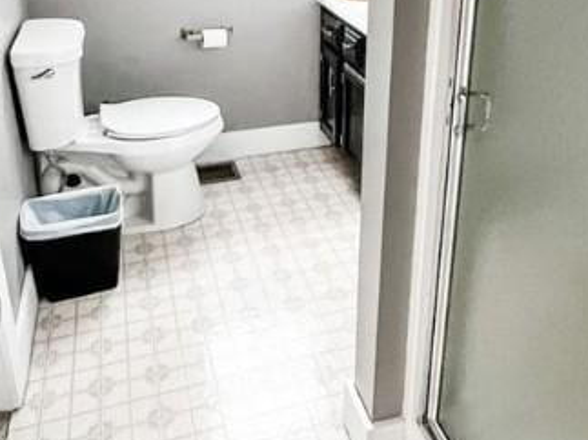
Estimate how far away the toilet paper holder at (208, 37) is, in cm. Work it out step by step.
Edge pixels: (178, 37), (232, 34)
True size ≈ 23.8 cm
Size in pixels = √((232 − 178)² + (37 − 34)²) = 54 px
Focal length ≈ 630 px
Distance from the camera = focal length × true size / size in pixels = 630 × 23.8 / 54 = 277.7 cm
